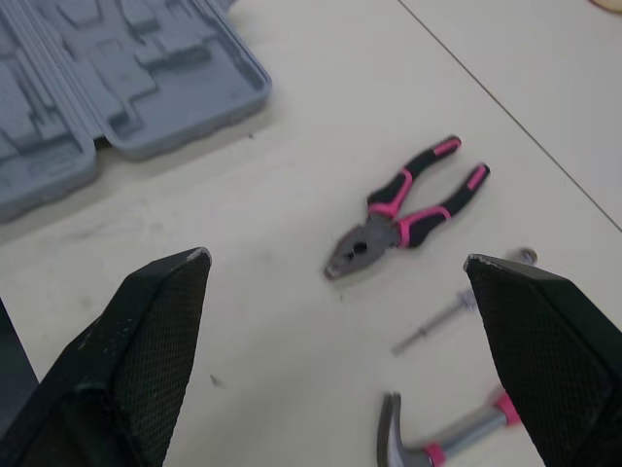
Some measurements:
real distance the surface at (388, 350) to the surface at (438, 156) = 14.6 cm
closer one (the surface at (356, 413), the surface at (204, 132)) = the surface at (356, 413)
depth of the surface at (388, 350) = 23.2 cm
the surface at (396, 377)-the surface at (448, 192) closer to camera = the surface at (396, 377)
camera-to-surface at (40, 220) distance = 22.4 cm
